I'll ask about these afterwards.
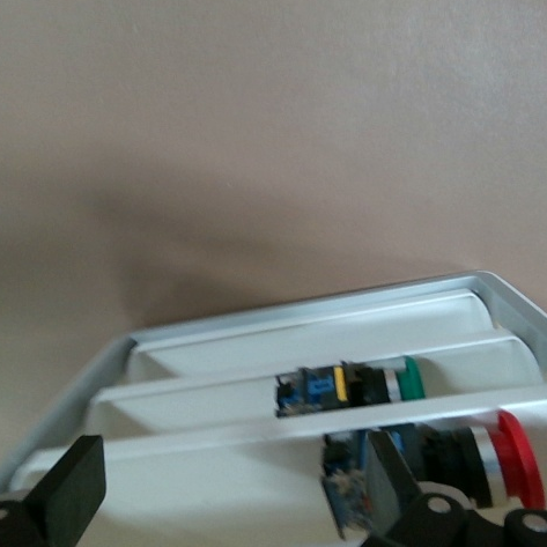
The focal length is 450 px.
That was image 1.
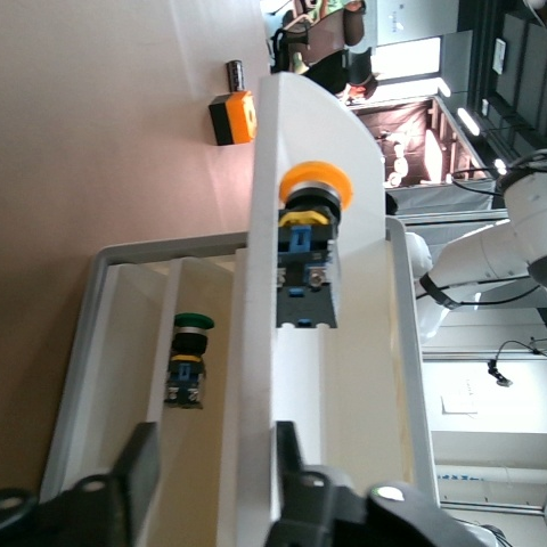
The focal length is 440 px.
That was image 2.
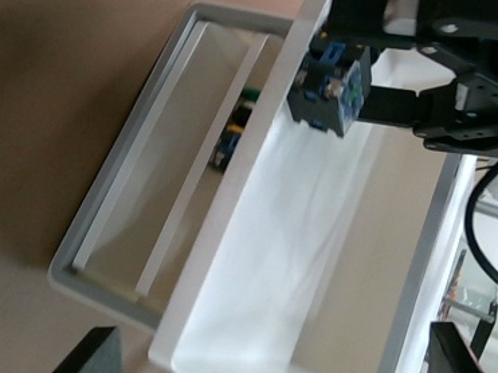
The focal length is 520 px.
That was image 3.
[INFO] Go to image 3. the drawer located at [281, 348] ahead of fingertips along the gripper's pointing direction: 17.7 centimetres.
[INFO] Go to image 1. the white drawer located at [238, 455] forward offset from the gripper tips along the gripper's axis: 2.4 centimetres.
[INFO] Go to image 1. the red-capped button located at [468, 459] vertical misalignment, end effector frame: 0.4 centimetres down.
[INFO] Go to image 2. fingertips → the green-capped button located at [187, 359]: 19.9 centimetres.
